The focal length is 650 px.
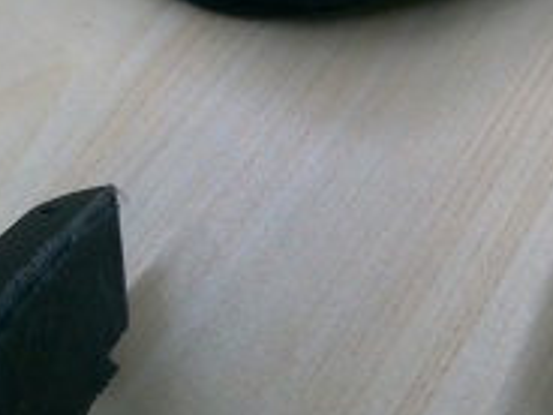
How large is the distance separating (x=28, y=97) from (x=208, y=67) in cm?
3.6

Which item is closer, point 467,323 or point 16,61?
point 467,323

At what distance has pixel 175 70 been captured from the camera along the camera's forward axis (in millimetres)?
133

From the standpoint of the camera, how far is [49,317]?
0.239 feet

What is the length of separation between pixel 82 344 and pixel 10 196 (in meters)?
0.052

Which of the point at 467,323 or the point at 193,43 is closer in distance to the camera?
the point at 467,323

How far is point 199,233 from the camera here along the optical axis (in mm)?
117

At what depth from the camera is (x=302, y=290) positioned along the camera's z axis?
11.1 cm

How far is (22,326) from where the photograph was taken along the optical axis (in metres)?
0.068

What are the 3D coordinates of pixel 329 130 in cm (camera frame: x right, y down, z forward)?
(1.0, -1.5, 12.5)

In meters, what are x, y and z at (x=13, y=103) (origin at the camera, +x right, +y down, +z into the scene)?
(-0.051, -0.020, 0.131)

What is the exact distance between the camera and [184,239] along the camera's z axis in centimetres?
11.6

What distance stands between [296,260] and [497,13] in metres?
0.071

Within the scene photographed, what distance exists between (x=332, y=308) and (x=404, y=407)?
0.064 feet

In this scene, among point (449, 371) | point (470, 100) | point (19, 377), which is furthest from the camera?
point (470, 100)

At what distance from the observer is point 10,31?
0.139 m

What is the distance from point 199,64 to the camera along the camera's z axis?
0.133 meters

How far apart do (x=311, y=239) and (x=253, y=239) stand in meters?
0.010

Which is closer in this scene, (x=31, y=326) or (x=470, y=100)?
(x=31, y=326)

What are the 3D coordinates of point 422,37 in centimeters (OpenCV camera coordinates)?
(3.1, -3.6, 13.4)

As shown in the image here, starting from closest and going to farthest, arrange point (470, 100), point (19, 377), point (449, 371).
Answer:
point (19, 377), point (449, 371), point (470, 100)

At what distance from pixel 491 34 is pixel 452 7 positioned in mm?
11

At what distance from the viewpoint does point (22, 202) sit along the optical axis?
12.1 centimetres
